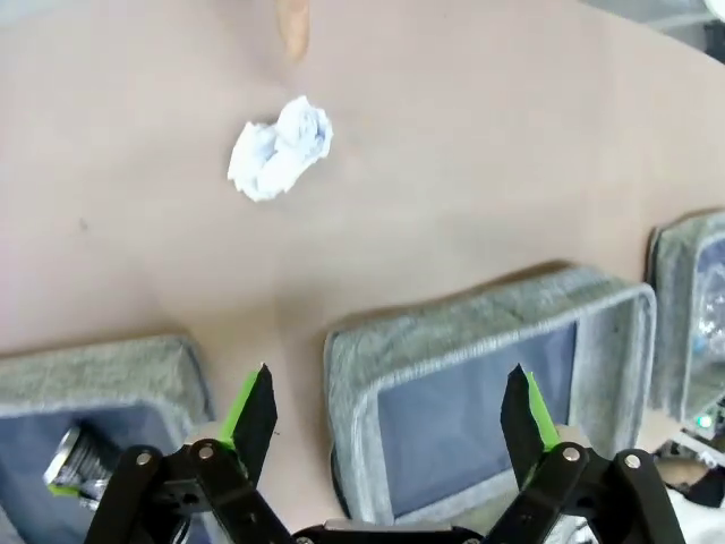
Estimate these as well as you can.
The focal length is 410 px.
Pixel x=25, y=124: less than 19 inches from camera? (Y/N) Y
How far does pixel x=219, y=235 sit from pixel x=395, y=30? 8.7 inches
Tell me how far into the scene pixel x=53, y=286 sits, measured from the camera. 8.7 inches
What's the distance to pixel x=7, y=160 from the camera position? 7.7 inches
